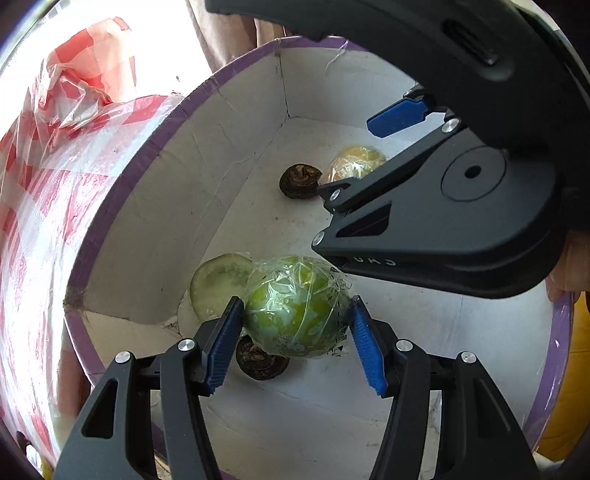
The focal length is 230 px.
In reality, the green fruit located at <298, 300> is 5 cm wide.
The depth of the dark wrinkled fruit located at <299, 179> is 20 cm.
